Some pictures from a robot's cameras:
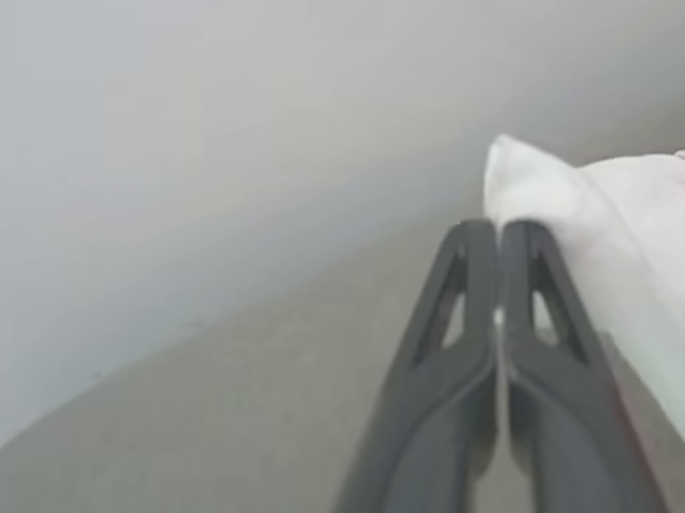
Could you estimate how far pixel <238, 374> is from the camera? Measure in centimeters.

Depth: 46.3 cm.

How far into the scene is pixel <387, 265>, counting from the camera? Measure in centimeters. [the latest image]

It's roughly 46.6 cm from the lens.

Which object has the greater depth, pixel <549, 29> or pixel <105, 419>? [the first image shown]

Pixel <549, 29> is the more distant one.

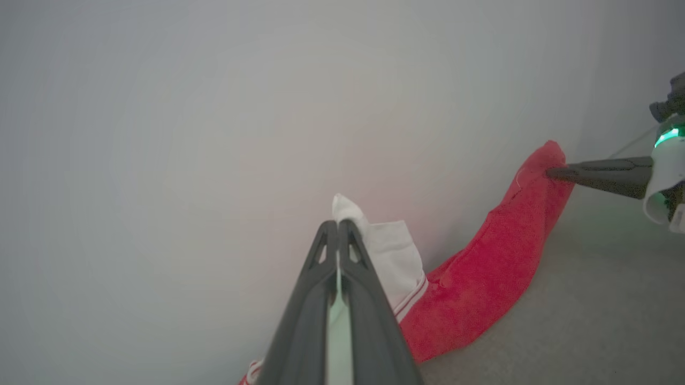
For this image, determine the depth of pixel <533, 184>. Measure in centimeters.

Its depth is about 29.8 cm.

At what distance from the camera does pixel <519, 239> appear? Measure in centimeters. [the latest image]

Somewhere near 29.5 cm.

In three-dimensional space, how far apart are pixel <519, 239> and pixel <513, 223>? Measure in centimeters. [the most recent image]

Close to 1.9 cm.

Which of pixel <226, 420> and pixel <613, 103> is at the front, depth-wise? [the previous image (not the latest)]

pixel <226, 420>

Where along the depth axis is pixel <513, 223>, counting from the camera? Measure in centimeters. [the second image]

Roughly 30.3 cm.

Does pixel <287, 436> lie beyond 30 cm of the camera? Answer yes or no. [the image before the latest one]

yes

